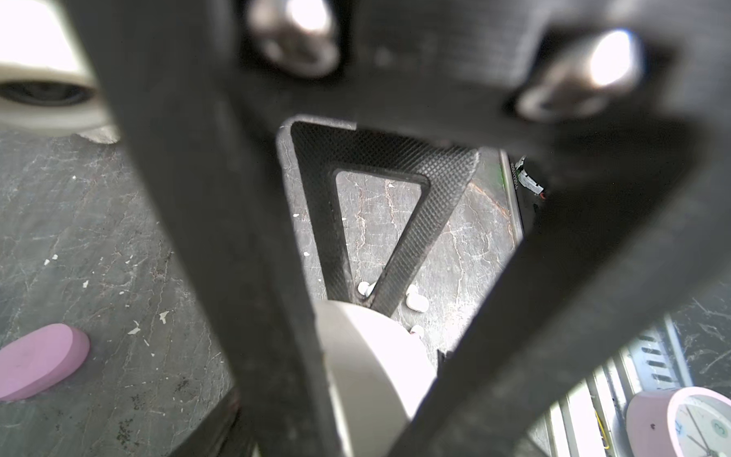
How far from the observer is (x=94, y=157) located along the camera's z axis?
0.345 m

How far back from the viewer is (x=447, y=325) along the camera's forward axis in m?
0.274

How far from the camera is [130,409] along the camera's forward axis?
0.221 metres

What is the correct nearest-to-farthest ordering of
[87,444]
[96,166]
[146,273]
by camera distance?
[87,444]
[146,273]
[96,166]

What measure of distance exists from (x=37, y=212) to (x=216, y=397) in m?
0.298

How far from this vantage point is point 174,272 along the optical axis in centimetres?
28.0

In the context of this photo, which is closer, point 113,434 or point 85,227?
point 113,434

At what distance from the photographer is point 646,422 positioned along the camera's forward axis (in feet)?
0.748

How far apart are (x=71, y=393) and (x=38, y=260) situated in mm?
145

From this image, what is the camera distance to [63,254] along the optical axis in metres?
0.279

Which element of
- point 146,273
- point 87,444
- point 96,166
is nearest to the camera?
point 87,444

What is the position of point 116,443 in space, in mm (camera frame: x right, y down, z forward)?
(-191, 154, 210)

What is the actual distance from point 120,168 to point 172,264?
6.42 inches

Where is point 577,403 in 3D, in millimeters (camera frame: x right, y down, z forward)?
(186, 143, 251)

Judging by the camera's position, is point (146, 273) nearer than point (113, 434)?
No

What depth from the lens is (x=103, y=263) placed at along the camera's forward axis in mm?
277

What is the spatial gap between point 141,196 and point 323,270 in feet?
1.113

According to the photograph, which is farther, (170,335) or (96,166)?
(96,166)

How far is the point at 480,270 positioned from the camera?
0.307m

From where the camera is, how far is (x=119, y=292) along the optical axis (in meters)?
0.265

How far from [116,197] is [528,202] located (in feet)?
1.673

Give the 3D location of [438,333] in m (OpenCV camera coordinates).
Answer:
(0.070, 0.094, 0.269)

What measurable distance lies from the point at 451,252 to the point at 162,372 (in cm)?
29.9
